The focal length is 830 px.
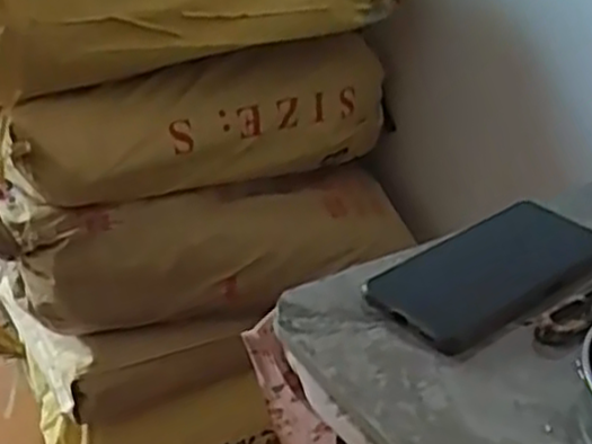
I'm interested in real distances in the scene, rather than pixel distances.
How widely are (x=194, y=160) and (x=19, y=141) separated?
267 millimetres

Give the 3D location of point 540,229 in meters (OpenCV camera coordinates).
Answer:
(0.171, 0.005, 0.579)

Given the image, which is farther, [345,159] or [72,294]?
[345,159]

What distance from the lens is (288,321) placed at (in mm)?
509

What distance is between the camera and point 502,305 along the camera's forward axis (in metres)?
0.519

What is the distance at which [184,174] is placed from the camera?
48.18 inches

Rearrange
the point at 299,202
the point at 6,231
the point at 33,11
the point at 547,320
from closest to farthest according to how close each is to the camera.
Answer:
the point at 547,320 < the point at 33,11 < the point at 6,231 < the point at 299,202

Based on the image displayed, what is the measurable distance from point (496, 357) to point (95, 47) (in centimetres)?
82.3

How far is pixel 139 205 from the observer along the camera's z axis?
3.905 feet

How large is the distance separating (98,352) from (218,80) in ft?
1.453

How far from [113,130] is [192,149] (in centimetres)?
11.5

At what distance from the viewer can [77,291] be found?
1.183 metres

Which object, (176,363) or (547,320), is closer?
(547,320)

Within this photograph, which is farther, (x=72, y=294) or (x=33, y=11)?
(x=72, y=294)

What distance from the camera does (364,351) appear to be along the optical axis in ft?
1.591

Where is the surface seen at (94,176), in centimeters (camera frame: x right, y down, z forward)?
(-27.7, -6.3, 114.3)

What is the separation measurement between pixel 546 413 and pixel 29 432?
125.1cm

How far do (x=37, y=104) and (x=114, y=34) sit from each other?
141 millimetres

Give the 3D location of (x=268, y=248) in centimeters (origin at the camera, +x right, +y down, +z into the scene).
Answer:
(-4.2, 4.2, 130.3)

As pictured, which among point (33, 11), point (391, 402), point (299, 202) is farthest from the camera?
point (299, 202)

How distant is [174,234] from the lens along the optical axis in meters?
1.216

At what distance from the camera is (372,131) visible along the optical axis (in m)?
1.453

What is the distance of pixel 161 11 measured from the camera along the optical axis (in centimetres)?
115.0
